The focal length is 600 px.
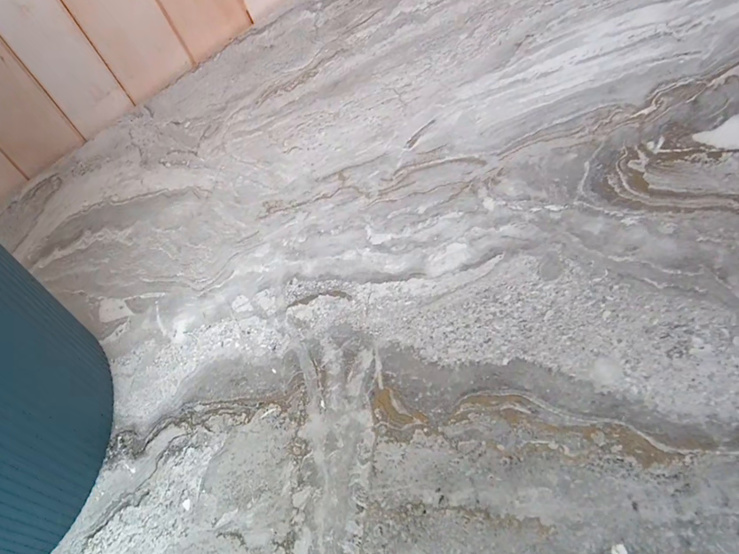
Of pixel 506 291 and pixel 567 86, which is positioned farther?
pixel 567 86

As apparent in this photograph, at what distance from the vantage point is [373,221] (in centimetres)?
37.8

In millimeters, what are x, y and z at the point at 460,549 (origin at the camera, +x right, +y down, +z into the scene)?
(36, 110, 268)

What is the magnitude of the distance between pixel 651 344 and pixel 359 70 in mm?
263

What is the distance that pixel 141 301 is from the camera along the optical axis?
1.320ft

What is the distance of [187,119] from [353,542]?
361 mm

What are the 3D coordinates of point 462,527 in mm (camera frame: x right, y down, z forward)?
(37, 102, 271)

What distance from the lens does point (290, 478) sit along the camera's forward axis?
0.302 meters

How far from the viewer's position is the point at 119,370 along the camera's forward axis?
0.375 m

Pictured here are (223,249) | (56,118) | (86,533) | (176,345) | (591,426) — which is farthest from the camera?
(56,118)

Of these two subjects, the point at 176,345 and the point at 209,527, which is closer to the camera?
the point at 209,527

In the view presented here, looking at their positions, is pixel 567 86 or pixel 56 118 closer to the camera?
pixel 567 86

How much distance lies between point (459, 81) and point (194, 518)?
300mm

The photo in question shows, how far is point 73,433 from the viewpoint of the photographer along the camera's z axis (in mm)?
312

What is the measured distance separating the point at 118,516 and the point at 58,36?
0.418 meters

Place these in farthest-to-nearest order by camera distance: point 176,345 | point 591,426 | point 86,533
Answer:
point 176,345 → point 86,533 → point 591,426

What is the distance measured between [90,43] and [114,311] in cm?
27.0

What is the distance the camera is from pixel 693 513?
0.257 metres

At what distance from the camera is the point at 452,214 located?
1.192 ft

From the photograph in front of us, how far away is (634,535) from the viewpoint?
0.257 metres

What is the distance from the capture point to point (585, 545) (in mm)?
259

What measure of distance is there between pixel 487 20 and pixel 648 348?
0.238 m

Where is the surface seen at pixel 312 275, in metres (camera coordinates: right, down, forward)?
(-0.038, -0.001, 0.370)
